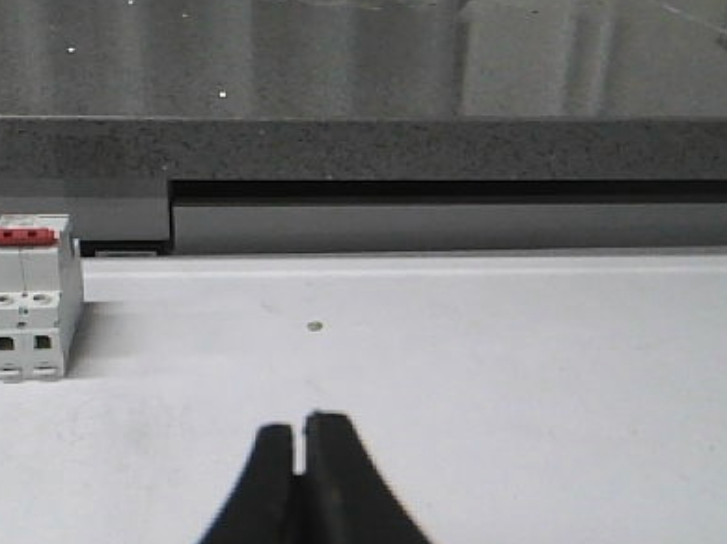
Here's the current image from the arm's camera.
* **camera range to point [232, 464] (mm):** 406
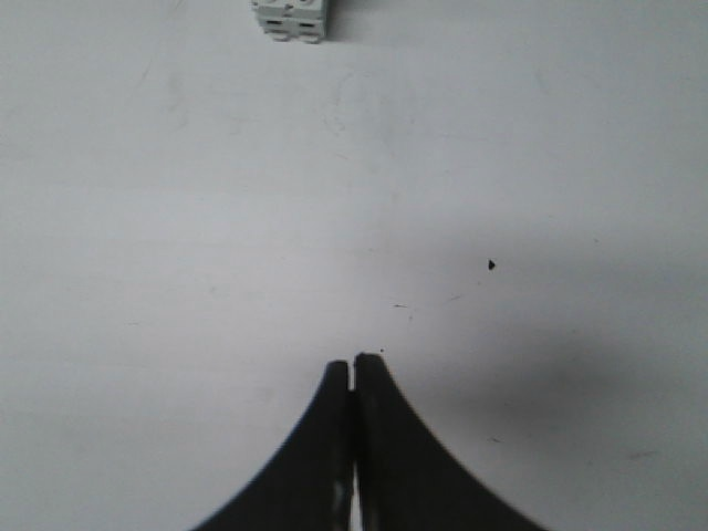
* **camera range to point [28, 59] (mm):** 316
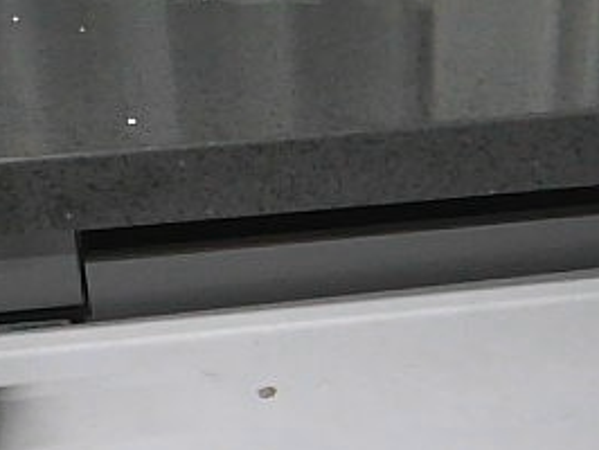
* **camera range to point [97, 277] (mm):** 575
